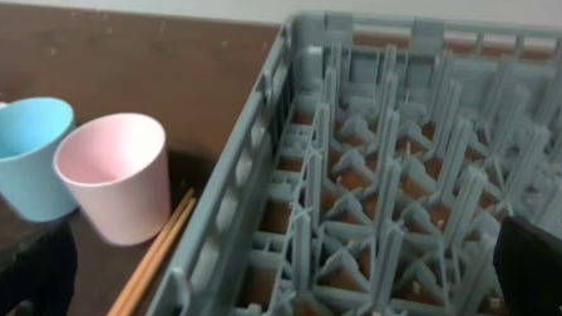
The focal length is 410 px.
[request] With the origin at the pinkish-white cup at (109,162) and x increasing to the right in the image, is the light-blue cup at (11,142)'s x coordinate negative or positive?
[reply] Negative
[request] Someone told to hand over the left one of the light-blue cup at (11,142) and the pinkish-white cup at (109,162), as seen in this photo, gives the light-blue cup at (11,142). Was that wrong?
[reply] No
